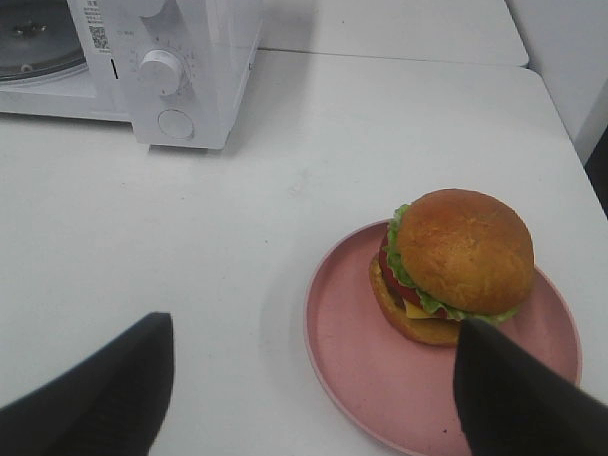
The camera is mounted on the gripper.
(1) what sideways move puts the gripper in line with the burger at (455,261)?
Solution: Right by 9.6 centimeters
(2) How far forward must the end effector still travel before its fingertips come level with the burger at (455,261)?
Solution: ~20.1 centimeters
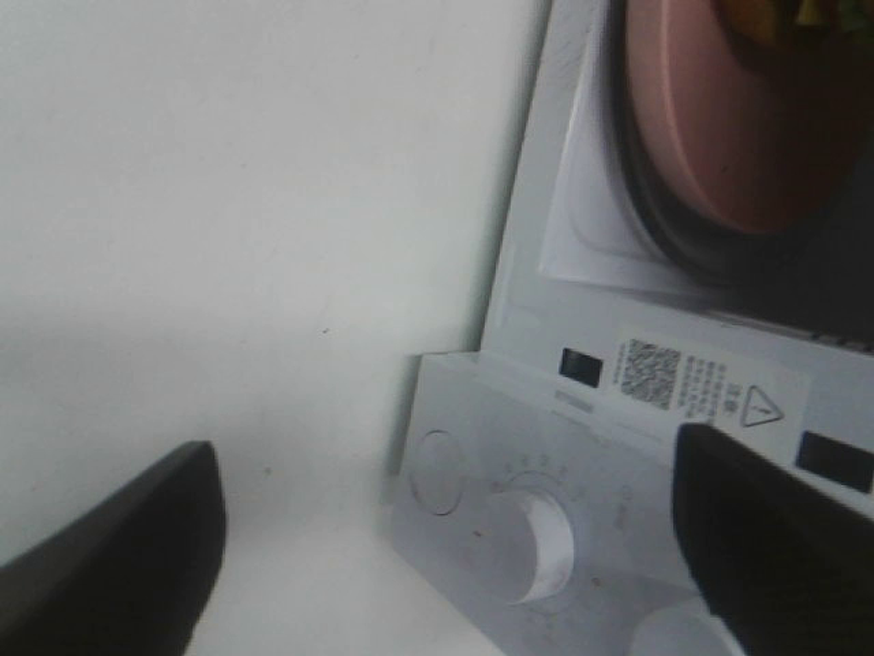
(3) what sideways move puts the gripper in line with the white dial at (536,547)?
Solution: Right by 3.5 centimeters
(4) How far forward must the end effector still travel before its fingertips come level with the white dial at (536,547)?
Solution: ~8.4 centimeters
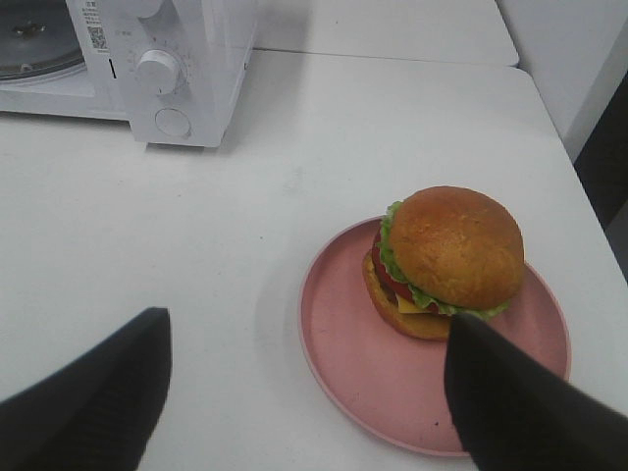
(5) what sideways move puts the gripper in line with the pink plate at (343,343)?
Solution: Right by 2.8 centimeters
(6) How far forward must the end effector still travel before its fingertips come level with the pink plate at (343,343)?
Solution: ~21.7 centimeters
